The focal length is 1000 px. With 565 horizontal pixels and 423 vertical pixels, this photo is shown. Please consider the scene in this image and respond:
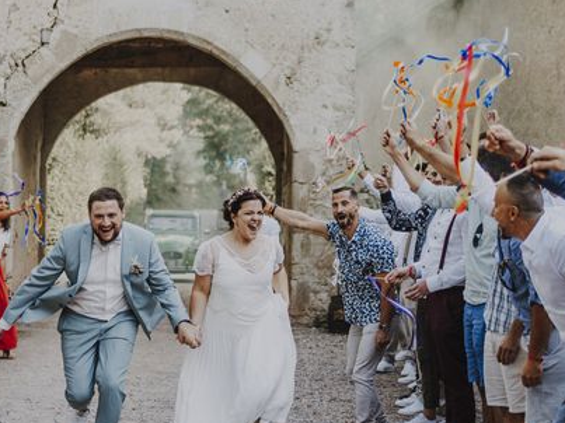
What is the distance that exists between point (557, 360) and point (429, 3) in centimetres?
1439

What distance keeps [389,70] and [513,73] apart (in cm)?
599

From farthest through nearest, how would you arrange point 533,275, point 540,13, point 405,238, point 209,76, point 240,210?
point 209,76, point 540,13, point 405,238, point 240,210, point 533,275

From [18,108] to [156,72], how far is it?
5.79 metres

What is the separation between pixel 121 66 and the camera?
19495mm

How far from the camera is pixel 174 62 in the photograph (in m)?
19.6

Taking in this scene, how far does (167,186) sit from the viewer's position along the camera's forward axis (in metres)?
48.1

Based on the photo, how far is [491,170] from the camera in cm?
600

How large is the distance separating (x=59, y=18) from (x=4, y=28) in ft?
2.62

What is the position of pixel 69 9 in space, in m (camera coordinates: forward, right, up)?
(14.26, -3.08, 2.93)

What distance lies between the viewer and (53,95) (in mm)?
19654

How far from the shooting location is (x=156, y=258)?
6.66 m

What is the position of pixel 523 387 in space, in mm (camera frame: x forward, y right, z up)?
(5474, 1301, -950)

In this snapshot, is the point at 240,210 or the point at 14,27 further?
the point at 14,27

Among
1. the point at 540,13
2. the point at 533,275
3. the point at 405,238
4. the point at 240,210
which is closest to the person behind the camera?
the point at 533,275

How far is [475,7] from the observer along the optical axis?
55.4ft

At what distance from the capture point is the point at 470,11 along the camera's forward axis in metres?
17.2

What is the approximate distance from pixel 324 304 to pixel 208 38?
427 cm

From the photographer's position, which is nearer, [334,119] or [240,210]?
[240,210]

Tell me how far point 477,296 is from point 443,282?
0.50 metres

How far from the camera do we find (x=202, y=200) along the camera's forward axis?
50.7 m

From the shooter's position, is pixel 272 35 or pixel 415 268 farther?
pixel 272 35

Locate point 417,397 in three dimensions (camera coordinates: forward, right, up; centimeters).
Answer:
(874, 116, -161)
